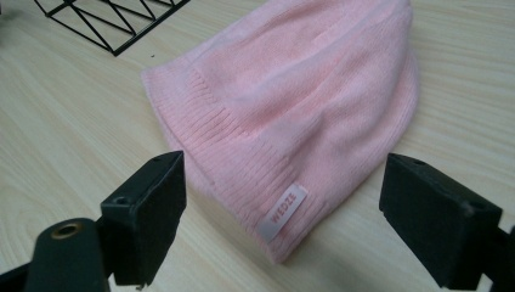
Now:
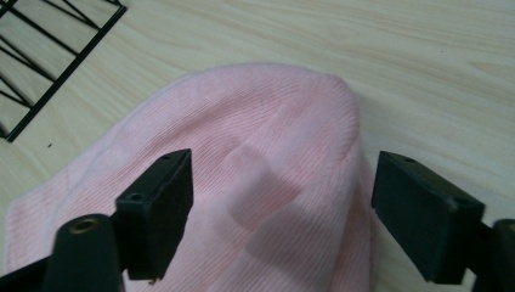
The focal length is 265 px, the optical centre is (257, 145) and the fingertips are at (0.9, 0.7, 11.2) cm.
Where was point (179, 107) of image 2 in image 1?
[290, 2]
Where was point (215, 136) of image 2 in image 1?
[311, 24]
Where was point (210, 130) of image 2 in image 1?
[307, 20]
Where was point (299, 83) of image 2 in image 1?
out of view
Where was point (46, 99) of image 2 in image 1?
[147, 30]
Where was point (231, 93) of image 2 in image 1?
out of view
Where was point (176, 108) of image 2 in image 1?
[290, 1]
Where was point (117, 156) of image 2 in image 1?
[238, 33]
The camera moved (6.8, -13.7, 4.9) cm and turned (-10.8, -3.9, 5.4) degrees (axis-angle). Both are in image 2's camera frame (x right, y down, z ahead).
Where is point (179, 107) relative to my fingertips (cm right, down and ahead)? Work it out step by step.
In image 1: (290, 2)
Lens distortion: small
Without the rotation = (290, 2) rotated by (10.8, 3.9, -5.4) degrees = (296, -77)
Shift in y = -77 - 107 = -184 px
Pixels from centre = -77 - 145 = -222 px
Depth = (focal length · move down - pixels from centre · move ahead) / shift = (265 · (-13.7) - (-222) · 4.9) / (-184) = (-3630.5 - (-1087.8)) / (-184) = -2542.7 / (-184) = 13.8 cm
Right of the camera = (x - centre x) · depth / focal length = (179 - 257) · 13.8 / 265 = -4.1 cm
Down from the camera = (y - centre y) · depth / focal length = (107 - 145) · 13.8 / 265 = -2.0 cm
From the fingertips = (right, down, depth) - fingertips = (-4.1, -2.0, 13.8) - (0.9, 0.7, 11.2) = (-5.0, -2.7, 2.6) cm
Between the fingers? no
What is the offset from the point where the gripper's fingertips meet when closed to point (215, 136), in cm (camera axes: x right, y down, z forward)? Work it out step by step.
In image 1: (311, 24)
Lens distortion: small
Without the rotation = (311, 24) rotated by (10.8, 3.9, -5.4) degrees = (322, -52)
Shift in y = -52 - 136 = -188 px
Pixels from centre = -52 - 145 = -197 px
Depth = (focal length · move down - pixels from centre · move ahead) / shift = (265 · (-13.7) - (-197) · 4.9) / (-188) = (-3630.5 - (-965.3)) / (-188) = -2665.2 / (-188) = 14.2 cm
Right of the camera = (x - centre x) · depth / focal length = (215 - 257) · 14.2 / 265 = -2.3 cm
Down from the camera = (y - centre y) · depth / focal length = (136 - 145) · 14.2 / 265 = -0.5 cm
From the fingertips = (right, down, depth) - fingertips = (-2.3, -0.5, 14.2) - (0.9, 0.7, 11.2) = (-3.2, -1.2, 3.0) cm
Between the fingers? no
